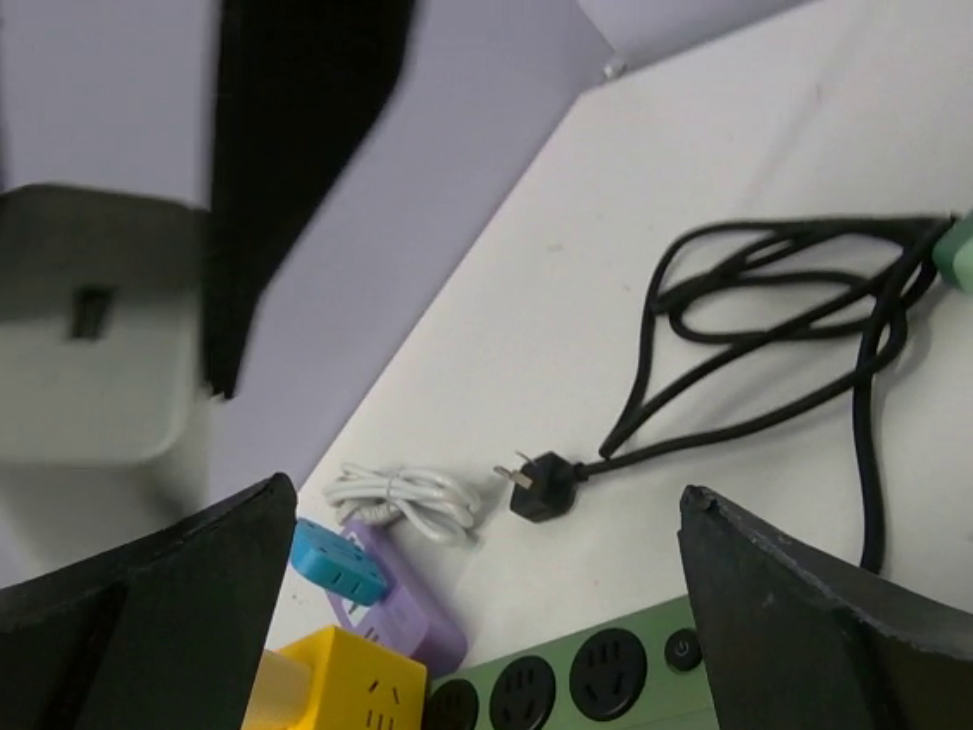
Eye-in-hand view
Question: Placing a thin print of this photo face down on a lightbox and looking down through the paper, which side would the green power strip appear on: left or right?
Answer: Left.

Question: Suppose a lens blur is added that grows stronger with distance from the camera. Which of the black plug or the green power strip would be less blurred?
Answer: The green power strip.

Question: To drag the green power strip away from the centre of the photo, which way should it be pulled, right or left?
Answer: Right.

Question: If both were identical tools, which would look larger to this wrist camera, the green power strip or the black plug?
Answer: The green power strip.

